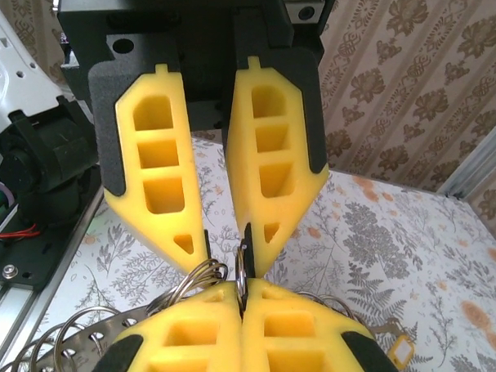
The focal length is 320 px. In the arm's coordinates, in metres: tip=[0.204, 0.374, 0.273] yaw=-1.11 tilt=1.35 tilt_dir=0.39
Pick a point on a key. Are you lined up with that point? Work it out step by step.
Key: at (399, 351)
Spot straight below the gripper: (240, 297)
Error right in the image ≈ 0.272 m
Error up in the image ≈ 0.109 m (measured in the arm's xy plane; from this camera angle, the point appears below the landing spot)
Image right, in the arm's axes = (cos(yaw), sin(yaw)) = (cos(-1.11), sin(-1.11)) = (0.445, -0.896)
Image up, in the arm's axes = (-sin(yaw), cos(yaw)) = (0.896, 0.445)
Move = error right × image right + error up × image up = 0.272 × (0.445, -0.896) + 0.109 × (0.896, 0.445) = (0.219, -0.195) m
Target = tip + move = (0.204, 0.374) + (0.219, -0.195) = (0.423, 0.179) m
Length of the move = √(0.219² + (-0.195)²) = 0.293 m
Lined up (within 0.02 m)? 0.293 ≥ 0.02, so no
